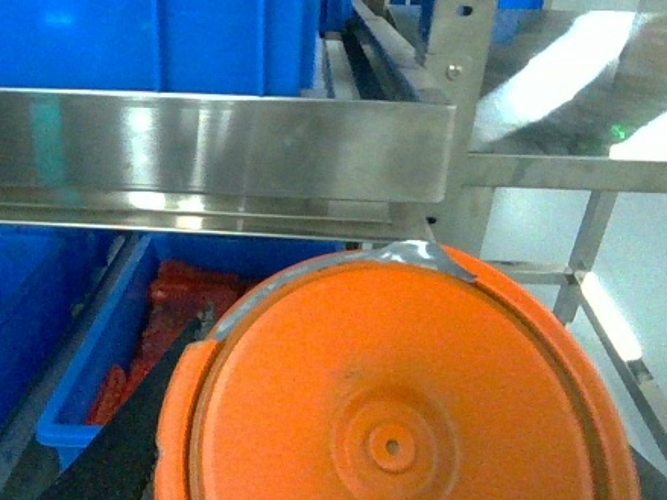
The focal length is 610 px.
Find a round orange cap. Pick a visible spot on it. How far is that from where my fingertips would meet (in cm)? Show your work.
Where the fingertips would meet: at (325, 333), depth ≈ 10.1 cm
Round orange cap: at (398, 423), depth ≈ 6.4 cm
Ahead = object depth - fingertip depth = 6.4 - 10.1 = -3.7 cm
Right of the fingertips ≈ 0.4 cm
Down from the fingertips ≈ 0.1 cm
Distance = √(ahead² + right² + down²) = √((-3.7)² + 0.4² + 0.1²) = 3.7 cm
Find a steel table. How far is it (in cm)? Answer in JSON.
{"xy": [623, 120], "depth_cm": 72.3}
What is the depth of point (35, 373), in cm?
95.3
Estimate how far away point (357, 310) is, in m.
0.07
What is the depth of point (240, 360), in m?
0.07
